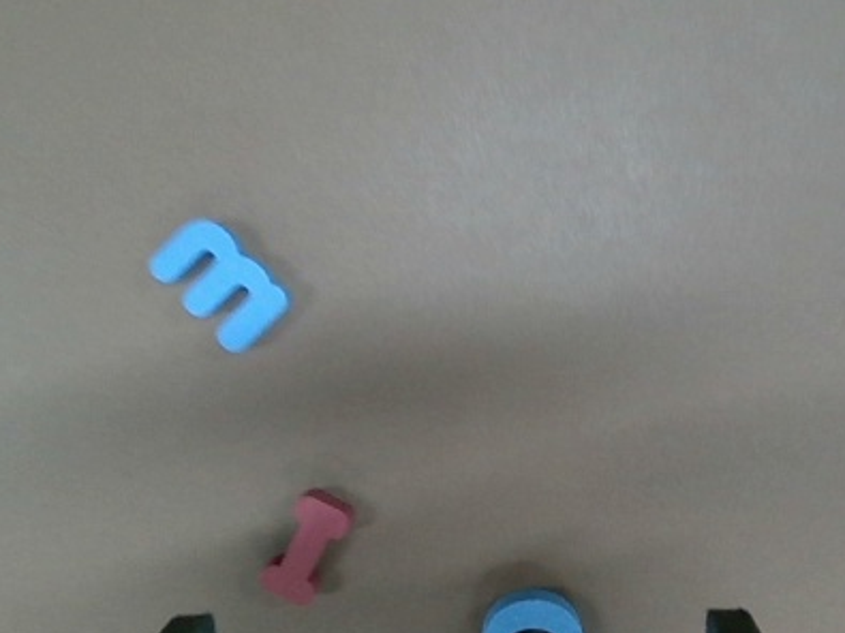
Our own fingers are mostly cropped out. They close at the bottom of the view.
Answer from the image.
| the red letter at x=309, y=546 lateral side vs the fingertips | Left. |
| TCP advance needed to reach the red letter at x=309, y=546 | 77 mm. |
